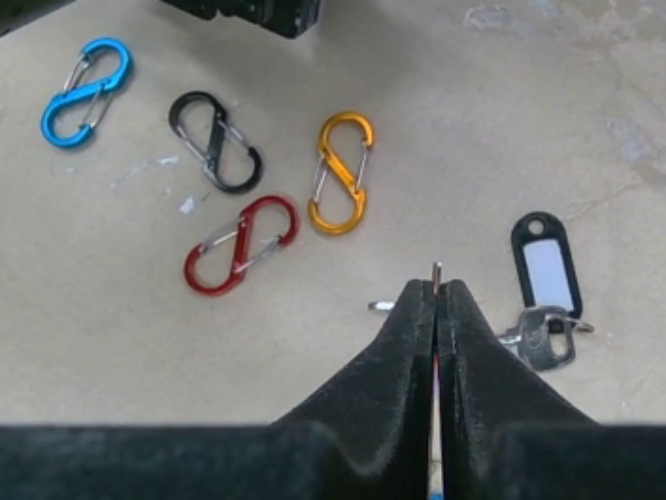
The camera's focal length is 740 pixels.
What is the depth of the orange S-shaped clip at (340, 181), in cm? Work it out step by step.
Actual span: about 5.3 cm
Edges: (332, 235), (352, 112)
Span in pixels = sqrt((352 - 332)^2 + (235 - 112)^2) = 125 px
Distance from the camera = focal length * actual span / span in pixels = 740 * 5.3 / 125 = 31.4 cm
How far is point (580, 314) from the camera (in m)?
0.288
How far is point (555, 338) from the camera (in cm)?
28.7
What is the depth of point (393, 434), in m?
0.073
